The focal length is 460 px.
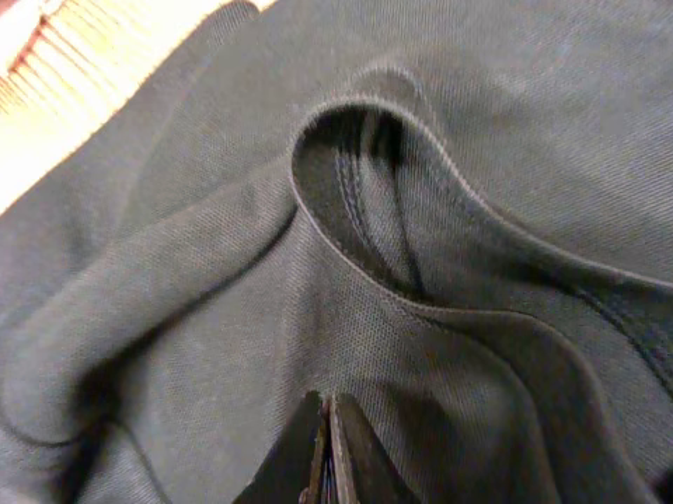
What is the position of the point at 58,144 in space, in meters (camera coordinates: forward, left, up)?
(0.197, 0.123, 0.048)

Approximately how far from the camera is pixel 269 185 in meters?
0.126

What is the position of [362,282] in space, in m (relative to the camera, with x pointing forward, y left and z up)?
(0.118, -0.007, -0.008)

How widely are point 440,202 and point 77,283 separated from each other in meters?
0.102

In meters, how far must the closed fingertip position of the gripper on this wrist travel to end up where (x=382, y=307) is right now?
0.032

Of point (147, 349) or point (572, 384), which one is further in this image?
point (147, 349)

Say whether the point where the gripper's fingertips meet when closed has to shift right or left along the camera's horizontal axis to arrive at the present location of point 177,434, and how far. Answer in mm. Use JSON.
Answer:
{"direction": "left", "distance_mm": 44}

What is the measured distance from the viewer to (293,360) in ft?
0.392

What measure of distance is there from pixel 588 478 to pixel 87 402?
0.125m

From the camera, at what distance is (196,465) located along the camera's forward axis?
126 mm

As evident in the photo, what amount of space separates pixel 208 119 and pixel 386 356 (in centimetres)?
9.2

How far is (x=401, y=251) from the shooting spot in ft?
0.387

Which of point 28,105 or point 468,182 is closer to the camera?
point 468,182

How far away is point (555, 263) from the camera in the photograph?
107 millimetres

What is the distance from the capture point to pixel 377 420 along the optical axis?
0.111 meters

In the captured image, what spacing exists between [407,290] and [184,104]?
0.097m

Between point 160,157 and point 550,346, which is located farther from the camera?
point 160,157

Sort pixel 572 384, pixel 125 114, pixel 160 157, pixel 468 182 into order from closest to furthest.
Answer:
pixel 572 384
pixel 468 182
pixel 160 157
pixel 125 114

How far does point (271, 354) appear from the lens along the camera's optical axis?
0.402ft

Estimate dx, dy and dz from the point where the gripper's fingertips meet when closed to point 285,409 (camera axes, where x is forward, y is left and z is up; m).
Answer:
(0.023, 0.011, -0.007)

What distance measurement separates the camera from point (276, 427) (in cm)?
11.8

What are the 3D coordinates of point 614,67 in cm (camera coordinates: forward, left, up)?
(12.0, -7.3, 4.9)

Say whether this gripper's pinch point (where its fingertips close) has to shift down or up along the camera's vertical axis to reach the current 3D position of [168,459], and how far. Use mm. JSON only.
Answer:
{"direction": "down", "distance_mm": 26}

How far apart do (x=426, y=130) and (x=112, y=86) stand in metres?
0.150

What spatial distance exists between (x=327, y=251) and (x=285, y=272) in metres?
0.014

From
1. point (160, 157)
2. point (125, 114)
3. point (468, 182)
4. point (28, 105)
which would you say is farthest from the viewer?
point (28, 105)

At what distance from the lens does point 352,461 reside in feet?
0.209
